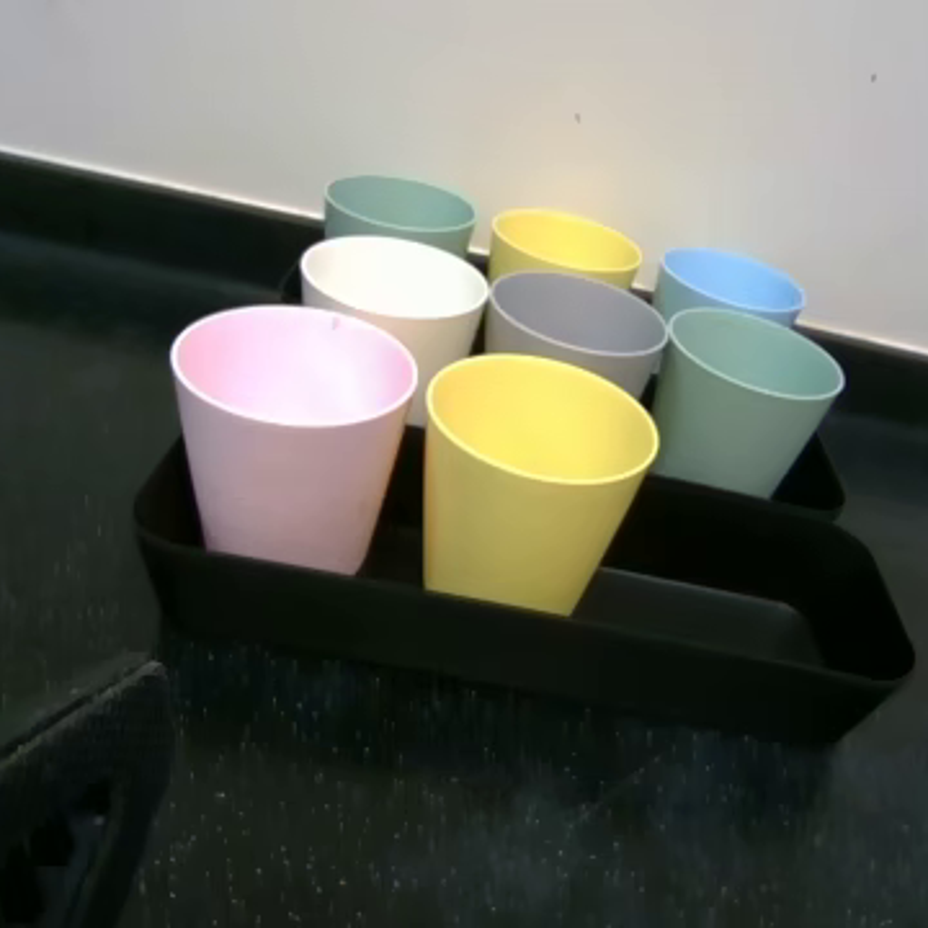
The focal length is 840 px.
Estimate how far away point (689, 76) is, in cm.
42.9
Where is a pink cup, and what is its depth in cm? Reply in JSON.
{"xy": [292, 372], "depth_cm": 29.3}
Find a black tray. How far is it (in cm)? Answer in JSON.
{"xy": [715, 601], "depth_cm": 35.1}
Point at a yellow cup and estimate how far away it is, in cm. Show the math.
Location: (537, 429)
Opposite edges: (507, 602), (553, 361)
Size in pixels = sqrt((553 - 507)^2 + (602 - 361)^2) = 245 px
Real size ≈ 8.6 cm
Depth = focal length * real size / size in pixels = 840 * 8.6 / 245 = 29.5 cm
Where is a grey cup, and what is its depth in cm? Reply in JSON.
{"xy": [555, 305], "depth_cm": 37.5}
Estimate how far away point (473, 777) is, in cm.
25.6
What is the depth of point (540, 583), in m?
0.268
